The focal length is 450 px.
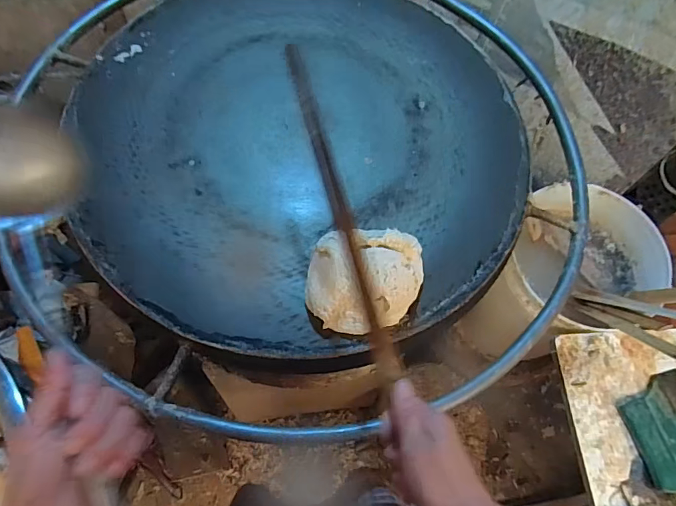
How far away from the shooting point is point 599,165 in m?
0.974

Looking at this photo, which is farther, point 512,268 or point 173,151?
point 512,268

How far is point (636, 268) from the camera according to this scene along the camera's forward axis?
0.857 m

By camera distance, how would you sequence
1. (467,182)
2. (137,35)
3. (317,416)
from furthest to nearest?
1. (317,416)
2. (137,35)
3. (467,182)

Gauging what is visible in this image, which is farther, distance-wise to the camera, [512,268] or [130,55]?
[512,268]

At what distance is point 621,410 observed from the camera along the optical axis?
26.42 inches

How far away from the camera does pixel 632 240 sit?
863 millimetres

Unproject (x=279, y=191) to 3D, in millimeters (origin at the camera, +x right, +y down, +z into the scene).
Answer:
(-77, -78, 587)

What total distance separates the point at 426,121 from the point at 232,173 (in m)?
0.288

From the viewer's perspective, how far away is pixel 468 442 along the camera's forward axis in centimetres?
105.4

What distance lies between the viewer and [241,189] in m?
0.588

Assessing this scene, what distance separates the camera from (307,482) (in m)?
1.210

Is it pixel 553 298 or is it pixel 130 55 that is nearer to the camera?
pixel 553 298

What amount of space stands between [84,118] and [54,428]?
479 millimetres

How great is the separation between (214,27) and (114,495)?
0.668 m

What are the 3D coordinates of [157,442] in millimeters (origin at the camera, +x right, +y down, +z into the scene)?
(-456, 478, 1068)

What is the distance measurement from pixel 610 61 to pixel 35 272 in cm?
96.3

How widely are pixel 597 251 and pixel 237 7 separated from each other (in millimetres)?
776

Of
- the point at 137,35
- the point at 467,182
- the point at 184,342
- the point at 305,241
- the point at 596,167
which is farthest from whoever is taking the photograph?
the point at 596,167

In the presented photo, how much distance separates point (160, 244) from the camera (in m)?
0.548

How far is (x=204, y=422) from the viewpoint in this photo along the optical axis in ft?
1.544

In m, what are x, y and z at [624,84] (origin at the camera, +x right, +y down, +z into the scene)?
(0.520, -0.304, 0.861)

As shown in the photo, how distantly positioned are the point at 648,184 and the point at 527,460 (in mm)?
791
